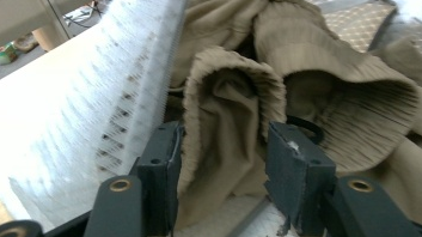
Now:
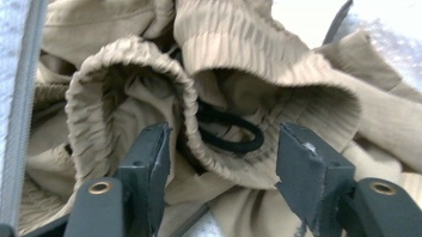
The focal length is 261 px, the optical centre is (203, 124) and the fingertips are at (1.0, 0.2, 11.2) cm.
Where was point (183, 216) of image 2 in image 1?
[246, 208]
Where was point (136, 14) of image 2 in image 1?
[216, 33]
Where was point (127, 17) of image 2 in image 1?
[208, 35]
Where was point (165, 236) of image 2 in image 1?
[231, 227]
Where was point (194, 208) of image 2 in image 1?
[256, 201]
